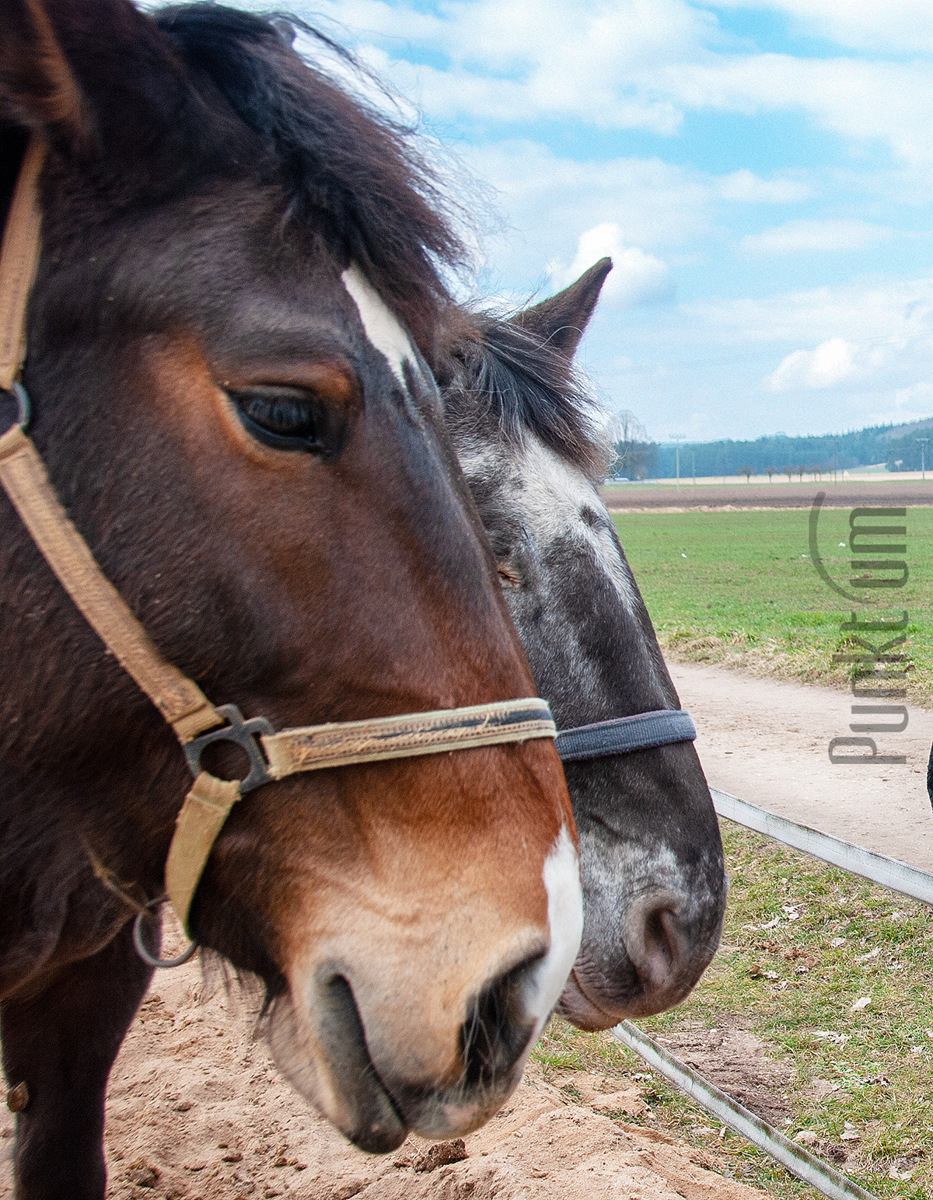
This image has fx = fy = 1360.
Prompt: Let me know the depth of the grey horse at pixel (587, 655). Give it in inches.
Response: Looks like 45.0 inches.

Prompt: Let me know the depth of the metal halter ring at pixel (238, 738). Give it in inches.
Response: Looks like 27.0 inches.

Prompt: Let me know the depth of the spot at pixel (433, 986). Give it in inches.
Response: Looks like 26.5 inches.

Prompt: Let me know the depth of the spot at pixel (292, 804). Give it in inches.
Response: Looks like 27.4 inches.

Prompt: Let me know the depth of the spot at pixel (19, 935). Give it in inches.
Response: Looks like 30.1 inches.

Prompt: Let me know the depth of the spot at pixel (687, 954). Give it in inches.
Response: Looks like 42.2 inches.

